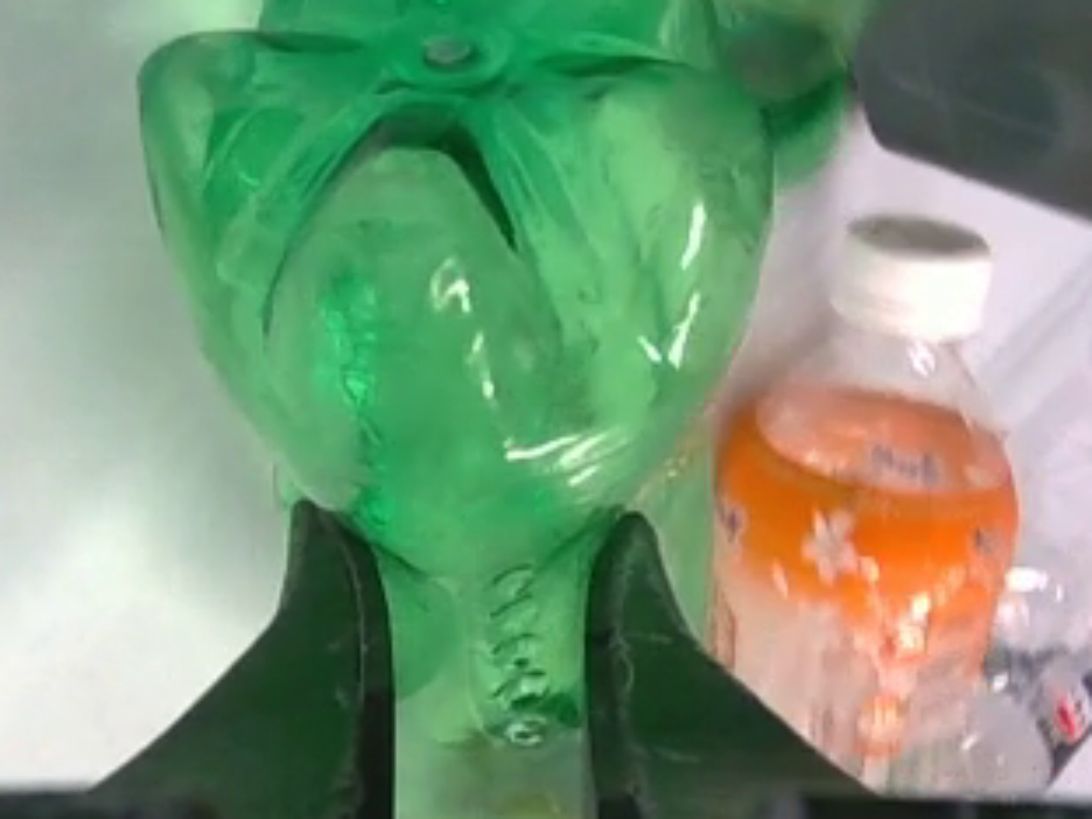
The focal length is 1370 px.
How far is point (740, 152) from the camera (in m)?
0.13
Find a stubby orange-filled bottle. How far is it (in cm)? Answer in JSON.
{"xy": [869, 512], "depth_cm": 27.7}
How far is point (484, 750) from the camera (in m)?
0.14
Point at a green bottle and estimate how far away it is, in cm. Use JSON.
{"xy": [463, 201], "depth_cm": 11.0}
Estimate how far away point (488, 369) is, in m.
0.11
